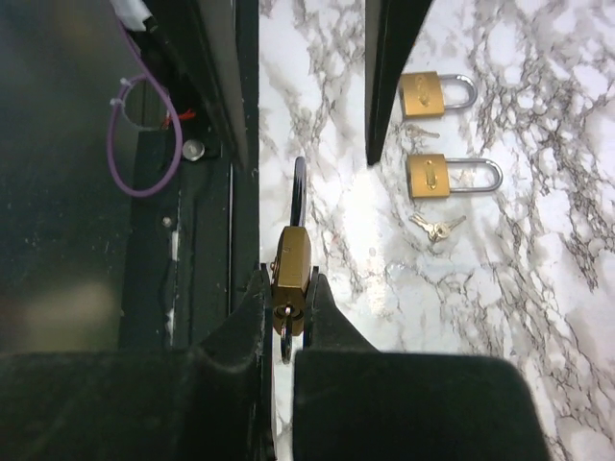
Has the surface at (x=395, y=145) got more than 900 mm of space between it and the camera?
no

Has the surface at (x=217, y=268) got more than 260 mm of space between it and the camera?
yes

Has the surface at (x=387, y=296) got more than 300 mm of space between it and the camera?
yes

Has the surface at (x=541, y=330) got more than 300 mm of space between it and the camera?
yes

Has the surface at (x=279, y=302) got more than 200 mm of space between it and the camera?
no

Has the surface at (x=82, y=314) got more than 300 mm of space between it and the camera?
yes

